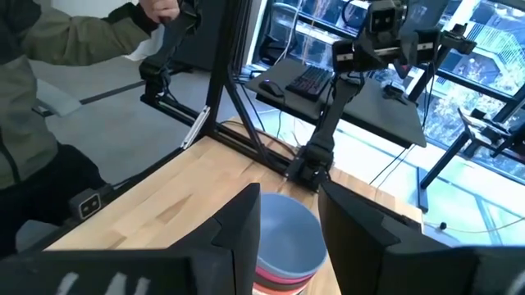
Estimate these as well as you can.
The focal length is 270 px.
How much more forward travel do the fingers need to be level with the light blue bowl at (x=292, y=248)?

roughly 26.6 cm

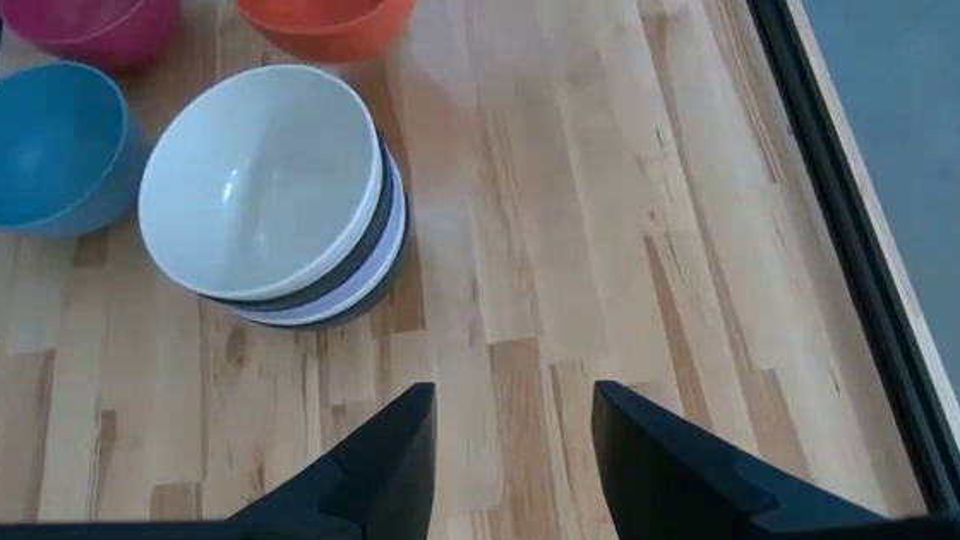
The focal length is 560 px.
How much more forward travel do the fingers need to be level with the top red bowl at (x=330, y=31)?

roughly 33.2 cm

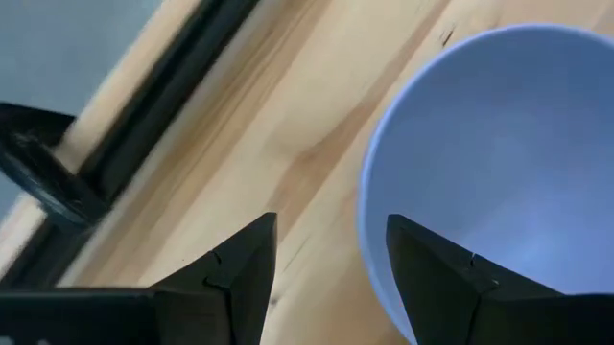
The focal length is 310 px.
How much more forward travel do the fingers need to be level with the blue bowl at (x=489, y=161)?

roughly 7.2 cm

